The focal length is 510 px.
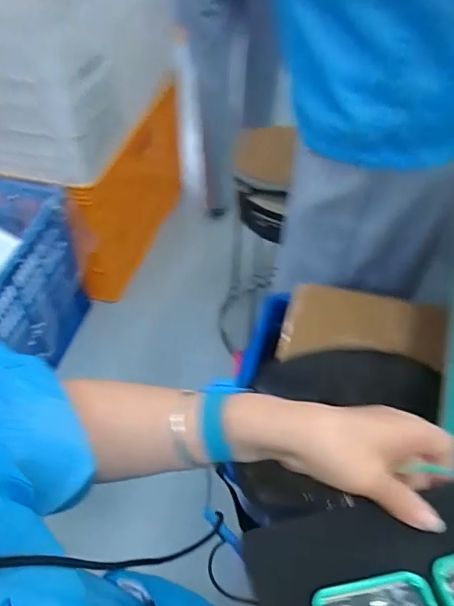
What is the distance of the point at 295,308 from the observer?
2.426ft

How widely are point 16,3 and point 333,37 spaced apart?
68.9cm

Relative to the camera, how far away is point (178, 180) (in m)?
1.80

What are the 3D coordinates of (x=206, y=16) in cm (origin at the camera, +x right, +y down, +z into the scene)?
(-6.1, -72.3, 144.8)

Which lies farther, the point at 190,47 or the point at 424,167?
the point at 190,47

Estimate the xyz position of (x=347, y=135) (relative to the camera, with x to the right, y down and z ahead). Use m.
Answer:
(0.135, -0.182, 0.626)

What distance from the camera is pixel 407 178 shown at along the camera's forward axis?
65.4 centimetres

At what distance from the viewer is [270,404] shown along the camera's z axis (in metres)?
0.37

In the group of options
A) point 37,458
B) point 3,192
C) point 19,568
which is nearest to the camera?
point 19,568

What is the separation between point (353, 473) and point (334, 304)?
399 mm

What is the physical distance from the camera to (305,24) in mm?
623

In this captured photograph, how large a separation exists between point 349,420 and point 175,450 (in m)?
0.14

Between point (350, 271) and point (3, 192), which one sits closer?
point (350, 271)

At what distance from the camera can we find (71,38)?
3.399 ft

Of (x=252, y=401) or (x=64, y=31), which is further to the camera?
(x=64, y=31)

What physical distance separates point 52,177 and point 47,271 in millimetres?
217

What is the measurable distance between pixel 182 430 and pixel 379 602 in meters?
0.18

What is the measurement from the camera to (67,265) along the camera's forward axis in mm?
1274

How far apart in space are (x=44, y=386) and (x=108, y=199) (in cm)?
102.8

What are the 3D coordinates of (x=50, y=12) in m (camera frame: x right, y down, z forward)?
(-0.323, -0.512, 0.988)

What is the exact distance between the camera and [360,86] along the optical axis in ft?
1.93

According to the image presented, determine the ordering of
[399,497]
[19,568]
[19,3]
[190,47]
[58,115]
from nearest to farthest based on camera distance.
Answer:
[19,568], [399,497], [19,3], [58,115], [190,47]

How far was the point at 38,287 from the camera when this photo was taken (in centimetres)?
122.6
